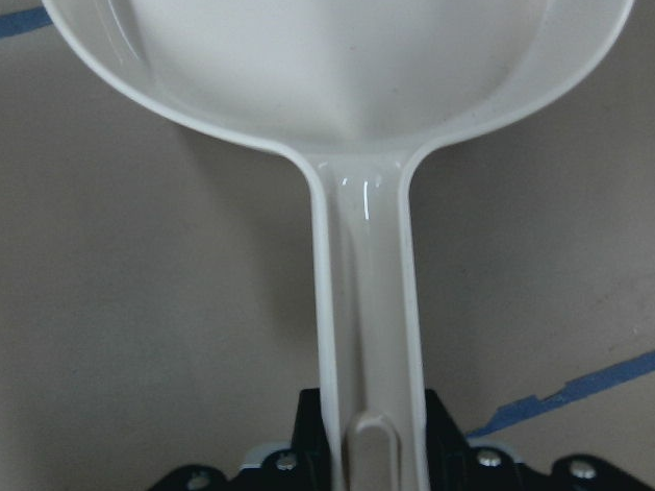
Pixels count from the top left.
Question: Depth estimate for pixel column 130, row 84, please.
Answer: 15.8 centimetres

Question: Give me the depth of pixel column 478, row 313.
Answer: 23.1 centimetres

Question: If I'm looking through this camera, how far away is pixel column 135, row 214?
Answer: 21.5 centimetres

Question: Between pixel column 135, row 214 and pixel column 486, row 24, what's the distance?
Answer: 17.1 centimetres

Question: How far off is pixel column 341, row 14 from whoever took this picture?
Answer: 20.5 centimetres

